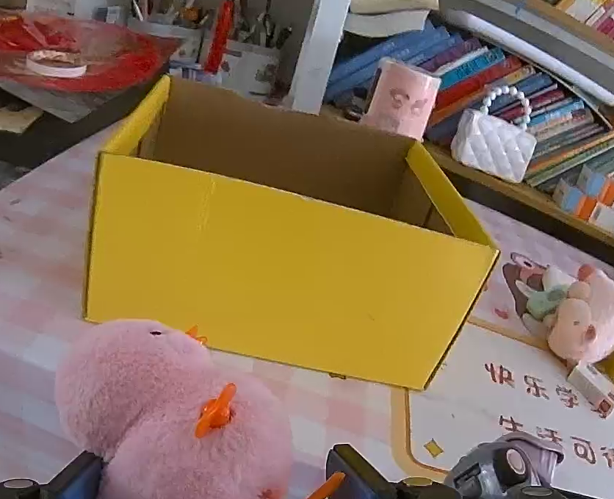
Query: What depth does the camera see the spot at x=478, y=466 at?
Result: 18.4 centimetres
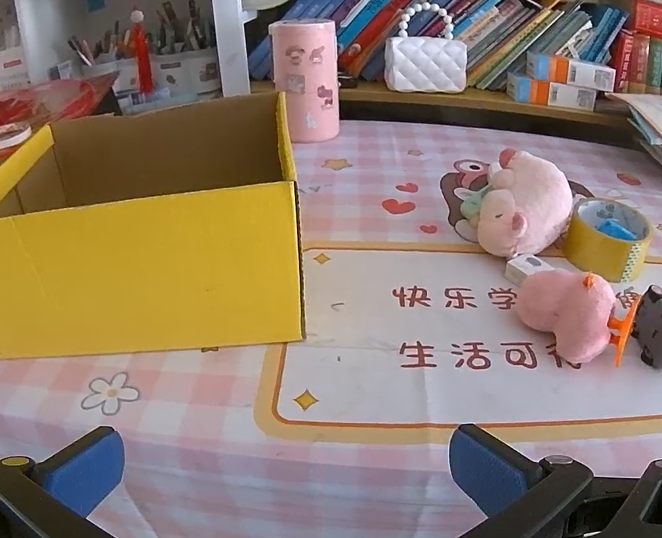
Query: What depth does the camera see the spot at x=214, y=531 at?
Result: 30.7 centimetres
